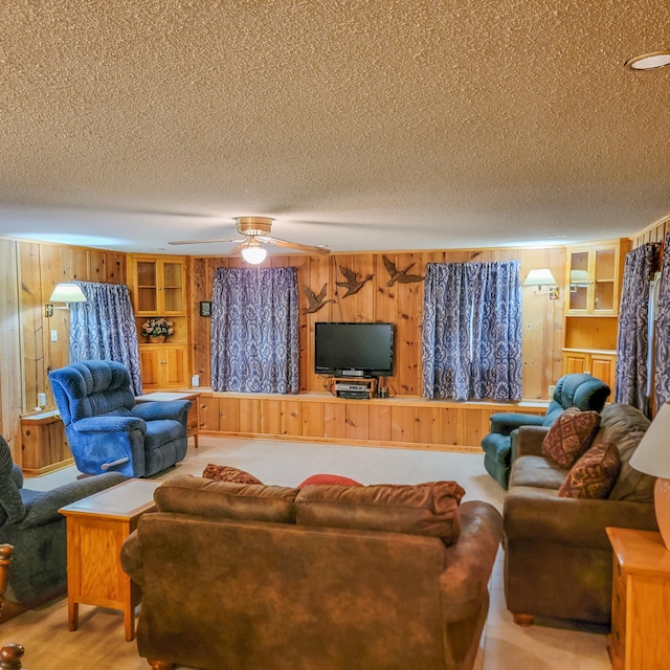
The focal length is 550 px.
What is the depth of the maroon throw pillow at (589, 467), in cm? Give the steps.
Opposite edges: (611, 442), (580, 499)
Real span ≈ 32.5 cm
Apparent span = √((611 - 580)² + (499 - 442)²) = 65 px
Distance = focal length × real span / apparent span = 550 × 32.5 / 65 = 275.0 cm
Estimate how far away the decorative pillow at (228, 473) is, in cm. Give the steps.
Opposite edges: (202, 474), (262, 482)
Real span ≈ 28.4 cm
Apparent span = √((262 - 202)² + (482 - 474)²) = 61 px
Distance = focal length × real span / apparent span = 550 × 28.4 / 61 = 256.1 cm
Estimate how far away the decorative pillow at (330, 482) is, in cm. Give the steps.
Opposite edges: (297, 487), (362, 485)
Real span ≈ 31.4 cm
Apparent span = √((362 - 297)² + (487 - 485)²) = 65 px
Distance = focal length × real span / apparent span = 550 × 31.4 / 65 = 265.7 cm
